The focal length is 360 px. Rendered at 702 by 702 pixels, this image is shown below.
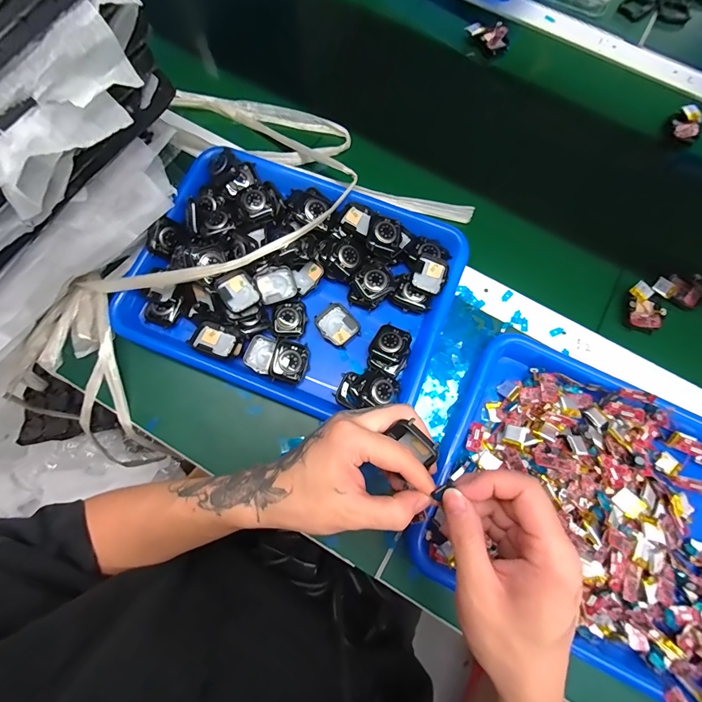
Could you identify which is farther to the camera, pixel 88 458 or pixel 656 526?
pixel 88 458

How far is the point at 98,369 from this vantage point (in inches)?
14.84

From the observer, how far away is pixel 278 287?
39.5 centimetres

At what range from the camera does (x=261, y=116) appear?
1.535 feet

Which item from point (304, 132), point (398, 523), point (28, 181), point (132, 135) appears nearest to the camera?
point (398, 523)

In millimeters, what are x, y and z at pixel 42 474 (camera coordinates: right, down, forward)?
(-652, 260, 751)

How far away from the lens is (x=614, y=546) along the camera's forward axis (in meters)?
0.31

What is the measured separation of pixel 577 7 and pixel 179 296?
68.5cm

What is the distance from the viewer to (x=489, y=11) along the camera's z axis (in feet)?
1.69

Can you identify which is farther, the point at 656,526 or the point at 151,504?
the point at 656,526

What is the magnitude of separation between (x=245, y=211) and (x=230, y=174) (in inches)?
1.73

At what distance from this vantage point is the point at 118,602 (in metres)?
0.26

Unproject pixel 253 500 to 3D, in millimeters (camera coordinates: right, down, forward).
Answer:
(-67, 103, 245)

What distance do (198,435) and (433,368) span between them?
0.26 metres

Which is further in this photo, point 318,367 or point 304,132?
point 304,132

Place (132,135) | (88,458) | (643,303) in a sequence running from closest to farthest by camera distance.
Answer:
(132,135)
(643,303)
(88,458)

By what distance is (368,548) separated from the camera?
34.7 centimetres

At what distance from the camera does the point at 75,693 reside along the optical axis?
19.9cm

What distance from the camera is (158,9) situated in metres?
0.69

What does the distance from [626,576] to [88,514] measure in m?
0.46

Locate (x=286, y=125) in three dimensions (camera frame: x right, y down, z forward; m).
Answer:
(-0.084, -0.293, 0.463)

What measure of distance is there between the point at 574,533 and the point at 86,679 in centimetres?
36.3

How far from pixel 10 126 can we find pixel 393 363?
1.133 ft
